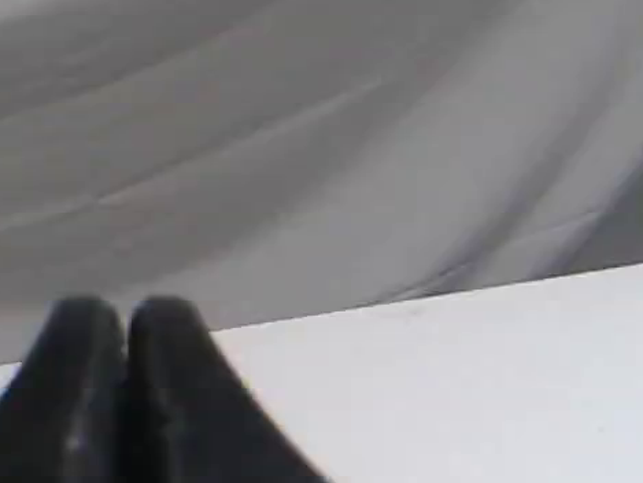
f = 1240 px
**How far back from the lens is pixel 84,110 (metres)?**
1.09 metres

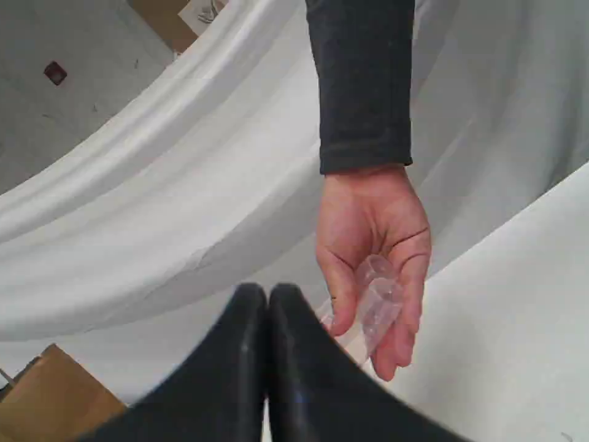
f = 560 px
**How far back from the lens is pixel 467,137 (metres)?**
1.09 metres

